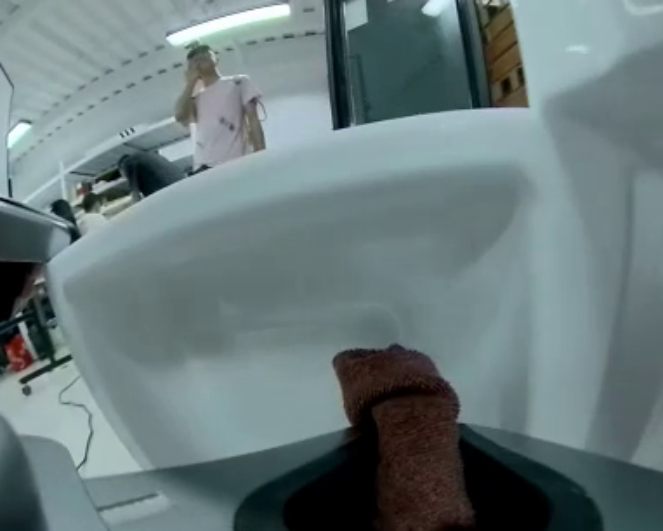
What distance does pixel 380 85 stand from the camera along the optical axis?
22.49 inches

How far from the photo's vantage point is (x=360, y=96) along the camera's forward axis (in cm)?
60.6

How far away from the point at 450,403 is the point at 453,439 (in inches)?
0.53

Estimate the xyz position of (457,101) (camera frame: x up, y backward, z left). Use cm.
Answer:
(36.4, -47.4, -24.3)

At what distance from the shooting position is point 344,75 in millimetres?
606

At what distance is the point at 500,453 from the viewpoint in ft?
0.177

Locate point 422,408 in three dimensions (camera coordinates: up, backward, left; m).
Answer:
(-0.049, -0.077, -0.029)

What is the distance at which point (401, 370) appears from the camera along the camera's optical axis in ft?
0.296

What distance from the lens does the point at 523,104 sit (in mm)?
467

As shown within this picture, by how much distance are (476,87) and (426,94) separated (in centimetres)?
12.5

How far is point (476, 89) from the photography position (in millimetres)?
416

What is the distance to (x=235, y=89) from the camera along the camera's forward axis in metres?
1.492

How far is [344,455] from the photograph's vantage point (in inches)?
2.77

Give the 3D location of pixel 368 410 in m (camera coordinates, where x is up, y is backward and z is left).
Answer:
(-0.054, -0.089, -0.011)
